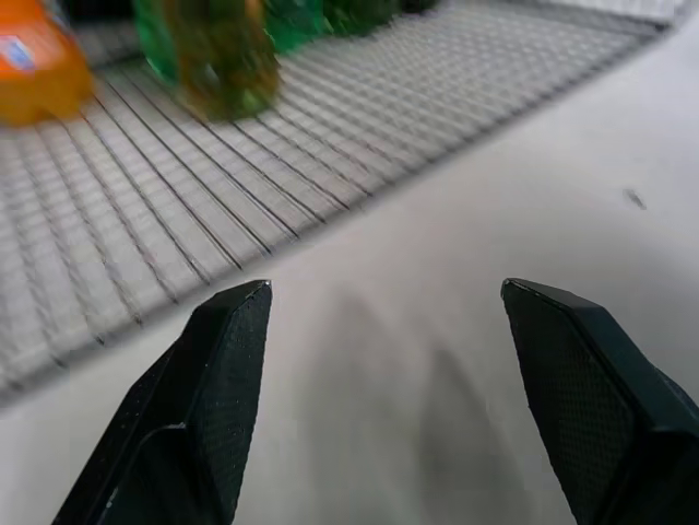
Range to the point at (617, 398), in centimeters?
Approx. 6.0 cm.
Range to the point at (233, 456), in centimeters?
Approx. 7.5 cm.
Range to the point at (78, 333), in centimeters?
Approx. 13.3 cm.
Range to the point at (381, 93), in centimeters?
Approx. 24.4 cm.
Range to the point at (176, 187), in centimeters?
Approx. 19.0 cm.
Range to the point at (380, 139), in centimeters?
Approx. 20.6 cm.
